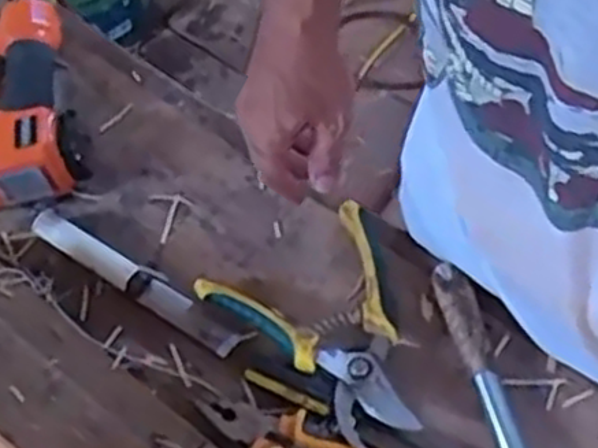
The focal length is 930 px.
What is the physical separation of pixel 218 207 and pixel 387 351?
0.188 metres

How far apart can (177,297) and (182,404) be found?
0.278ft

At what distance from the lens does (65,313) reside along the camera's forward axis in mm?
691

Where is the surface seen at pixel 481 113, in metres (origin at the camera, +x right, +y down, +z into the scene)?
(0.071, -0.043, 0.362)

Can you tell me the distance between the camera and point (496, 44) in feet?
1.063

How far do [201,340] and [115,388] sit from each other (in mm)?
73

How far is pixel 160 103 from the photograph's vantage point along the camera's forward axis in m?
0.823

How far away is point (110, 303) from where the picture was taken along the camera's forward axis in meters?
0.700

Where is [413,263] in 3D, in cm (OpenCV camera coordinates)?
(8.7, 3.0, 70.6)

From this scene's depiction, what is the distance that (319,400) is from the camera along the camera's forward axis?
64.4cm

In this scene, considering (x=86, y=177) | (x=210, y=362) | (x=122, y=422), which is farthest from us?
(x=86, y=177)

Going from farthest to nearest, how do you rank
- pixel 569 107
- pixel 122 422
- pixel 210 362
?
pixel 210 362, pixel 122 422, pixel 569 107

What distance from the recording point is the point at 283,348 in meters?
0.665

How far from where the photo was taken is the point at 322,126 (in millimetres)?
615

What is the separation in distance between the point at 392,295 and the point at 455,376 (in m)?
0.072

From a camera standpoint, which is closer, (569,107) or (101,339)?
(569,107)

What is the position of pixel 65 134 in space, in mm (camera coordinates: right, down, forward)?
(-183, -69, 719)

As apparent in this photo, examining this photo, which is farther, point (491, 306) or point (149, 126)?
point (149, 126)

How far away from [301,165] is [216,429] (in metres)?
0.196

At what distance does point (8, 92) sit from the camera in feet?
2.528

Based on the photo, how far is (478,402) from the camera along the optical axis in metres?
0.652

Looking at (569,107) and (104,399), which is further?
(104,399)

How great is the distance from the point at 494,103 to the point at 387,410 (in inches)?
12.44
